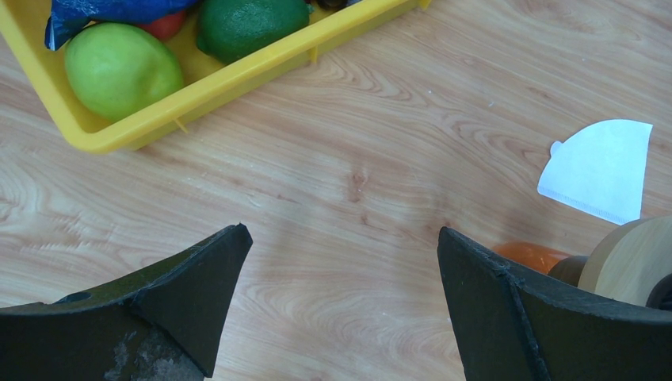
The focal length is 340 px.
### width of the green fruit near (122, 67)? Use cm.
6.4 cm

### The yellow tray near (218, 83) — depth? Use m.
0.236 m

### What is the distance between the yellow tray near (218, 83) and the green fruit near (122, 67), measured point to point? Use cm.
5.9 cm

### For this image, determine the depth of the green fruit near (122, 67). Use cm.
21.8 cm

